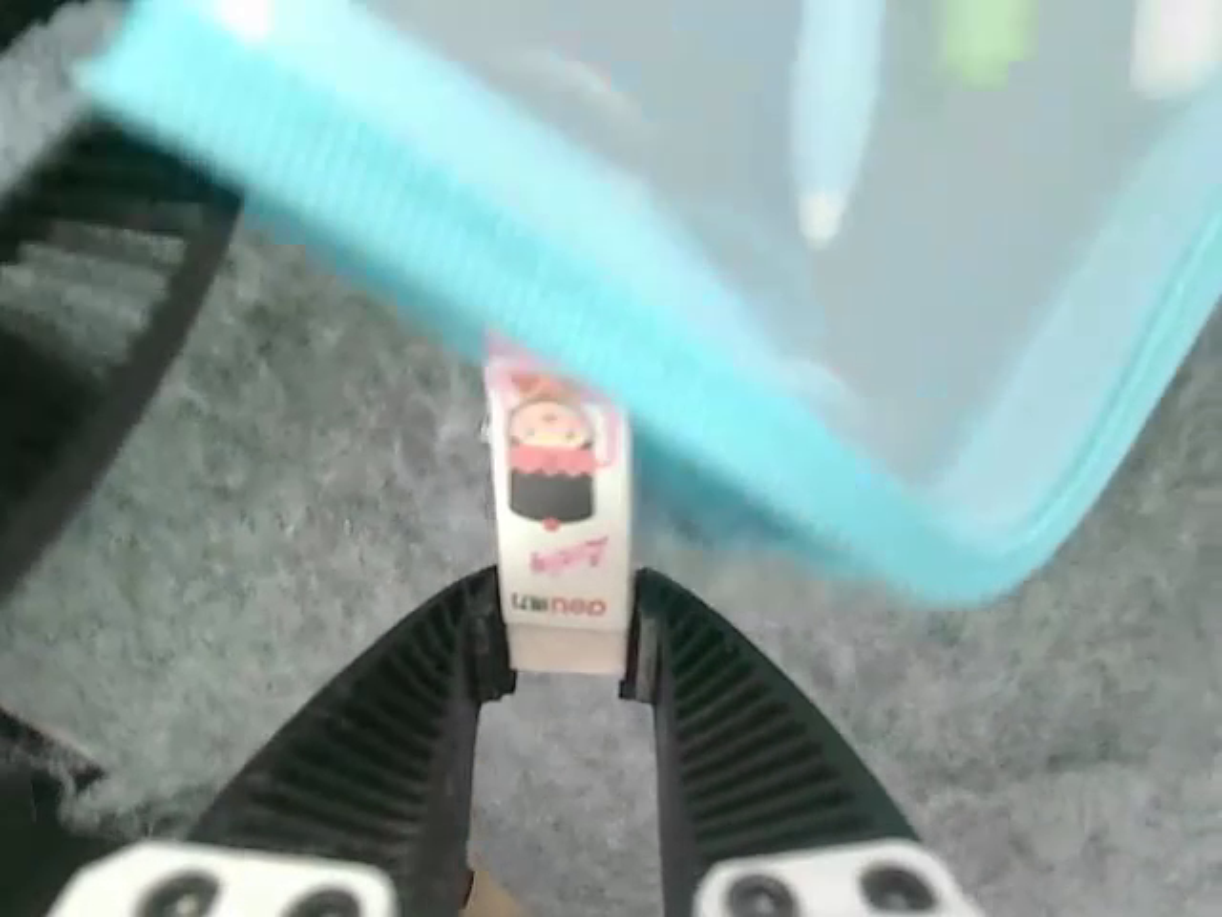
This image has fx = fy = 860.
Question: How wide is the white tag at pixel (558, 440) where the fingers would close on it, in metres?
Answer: 0.017 m

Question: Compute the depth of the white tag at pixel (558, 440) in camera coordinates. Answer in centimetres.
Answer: 10.4 cm

